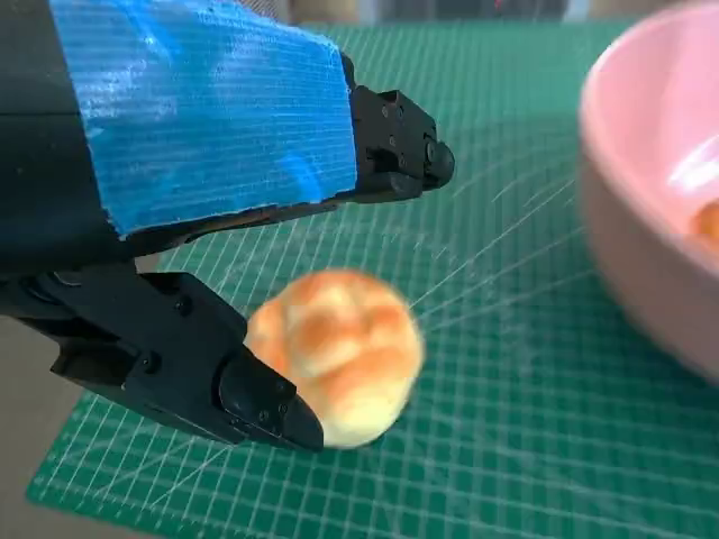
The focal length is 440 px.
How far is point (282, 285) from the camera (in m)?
0.246
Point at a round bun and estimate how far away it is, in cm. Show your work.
Pixel: (335, 354)
Edges: (293, 281), (398, 416)
Apparent size = √((398 - 293)² + (416 - 281)²) = 171 px
Physical size ≈ 7.1 cm
Depth = focal length · physical size / apparent size = 440 · 7.1 / 171 = 18.3 cm
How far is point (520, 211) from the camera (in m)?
0.260
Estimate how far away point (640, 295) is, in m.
0.152
